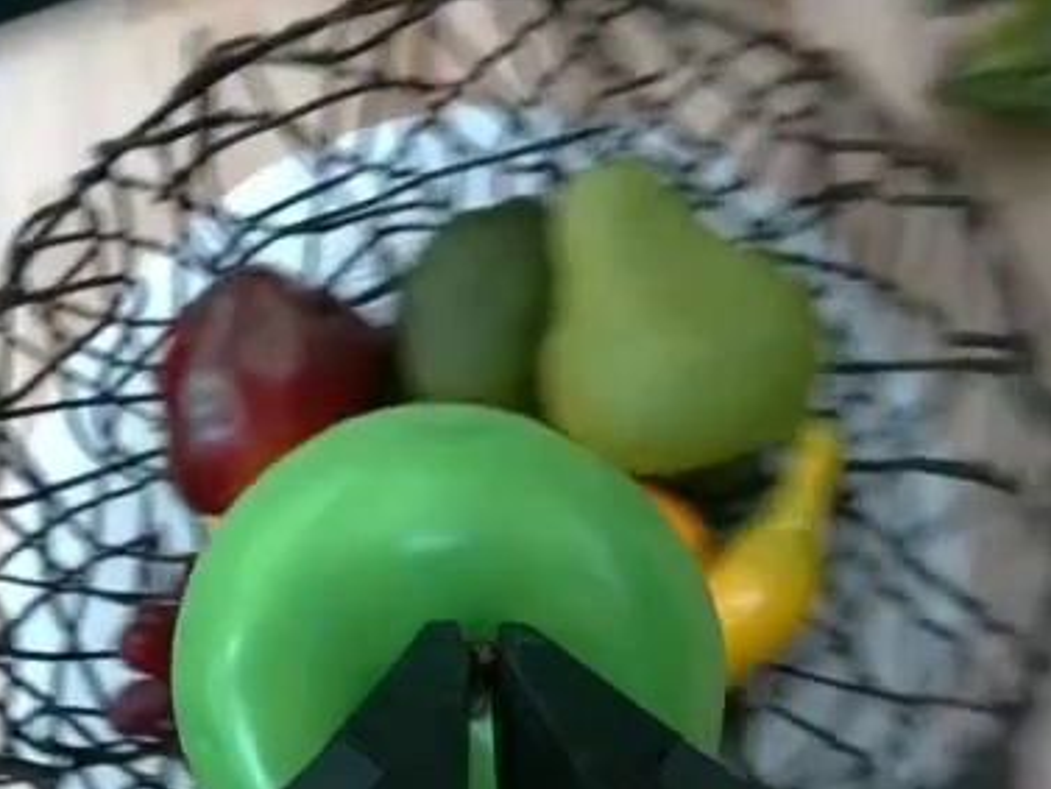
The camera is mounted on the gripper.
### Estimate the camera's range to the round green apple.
4.4 inches.

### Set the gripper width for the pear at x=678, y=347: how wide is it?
2.8 inches.

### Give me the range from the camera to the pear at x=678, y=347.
9.3 inches.

